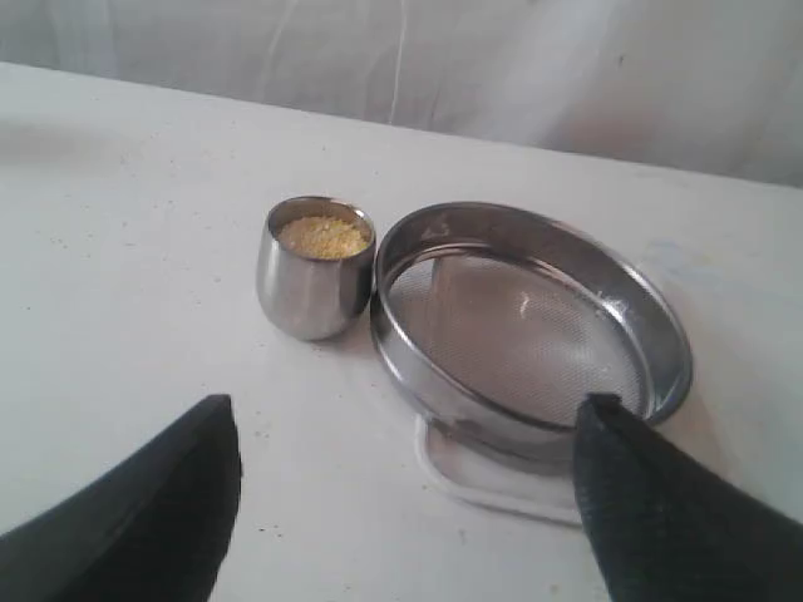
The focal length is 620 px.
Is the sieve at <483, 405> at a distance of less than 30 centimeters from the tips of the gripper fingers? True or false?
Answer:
True.
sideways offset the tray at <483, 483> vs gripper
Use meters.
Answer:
Right: 0.045 meters.
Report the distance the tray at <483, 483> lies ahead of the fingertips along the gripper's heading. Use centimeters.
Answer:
Approx. 18.3 centimeters.
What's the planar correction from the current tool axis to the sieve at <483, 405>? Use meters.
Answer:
Right: 0.042 meters; down: 0.108 meters.
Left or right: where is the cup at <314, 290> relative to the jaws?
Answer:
Left.
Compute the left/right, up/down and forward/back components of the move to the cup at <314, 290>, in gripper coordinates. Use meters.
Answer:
Left: 0.054 meters; down: 0.068 meters; forward: 0.244 meters.
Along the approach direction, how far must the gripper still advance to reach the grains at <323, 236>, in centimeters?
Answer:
Approx. 28.6 centimeters.
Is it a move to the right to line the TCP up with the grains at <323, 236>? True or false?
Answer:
False.
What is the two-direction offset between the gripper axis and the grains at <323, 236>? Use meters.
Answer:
Left: 0.052 meters; down: 0.047 meters.
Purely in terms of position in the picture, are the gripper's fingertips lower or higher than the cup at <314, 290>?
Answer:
Lower.
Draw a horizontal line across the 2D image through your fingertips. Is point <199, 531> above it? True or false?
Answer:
False.
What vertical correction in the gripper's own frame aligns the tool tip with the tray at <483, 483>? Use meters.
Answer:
Down: 0.160 meters.
